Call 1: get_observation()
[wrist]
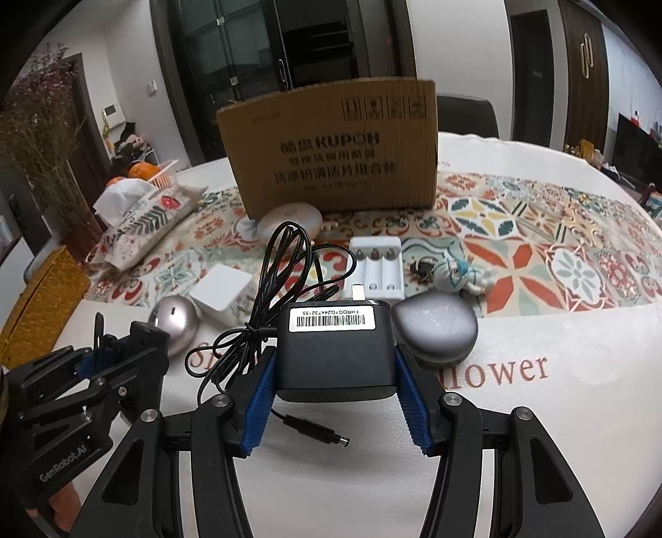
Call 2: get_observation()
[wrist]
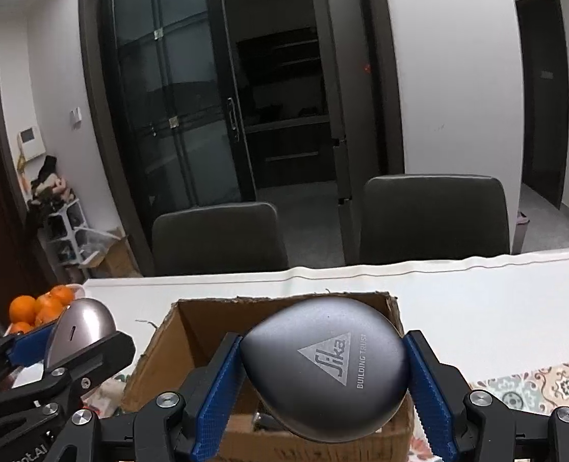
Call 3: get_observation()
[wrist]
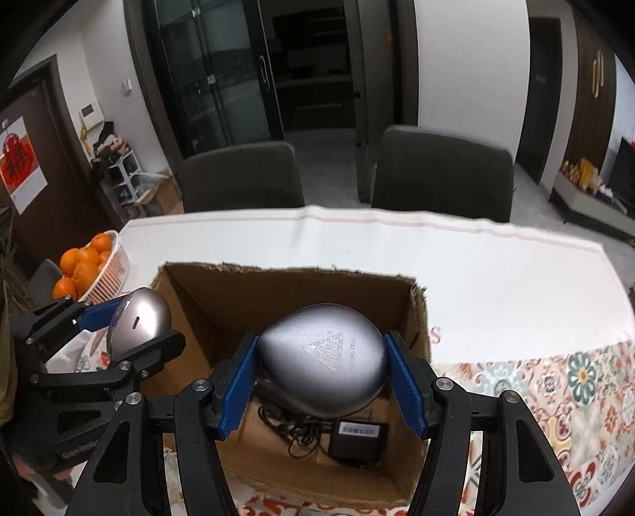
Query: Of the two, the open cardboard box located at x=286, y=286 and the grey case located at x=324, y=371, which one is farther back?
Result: open cardboard box
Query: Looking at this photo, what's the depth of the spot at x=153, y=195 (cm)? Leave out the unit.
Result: 130.5
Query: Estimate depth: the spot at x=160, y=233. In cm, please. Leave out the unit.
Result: 52.5
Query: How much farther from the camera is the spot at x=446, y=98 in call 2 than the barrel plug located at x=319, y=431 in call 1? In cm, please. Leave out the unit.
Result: 98.1
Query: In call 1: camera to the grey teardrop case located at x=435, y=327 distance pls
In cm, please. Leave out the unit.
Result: 14.3
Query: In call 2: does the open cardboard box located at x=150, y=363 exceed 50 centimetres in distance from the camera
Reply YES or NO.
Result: NO.
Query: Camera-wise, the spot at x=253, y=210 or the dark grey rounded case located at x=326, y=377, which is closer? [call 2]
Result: dark grey rounded case located at x=326, y=377
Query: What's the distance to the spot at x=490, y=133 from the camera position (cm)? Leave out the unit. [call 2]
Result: 112.6
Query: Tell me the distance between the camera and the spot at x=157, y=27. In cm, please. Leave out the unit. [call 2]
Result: 129.1
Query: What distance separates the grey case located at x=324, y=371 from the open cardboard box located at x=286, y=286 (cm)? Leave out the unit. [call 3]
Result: 10.7
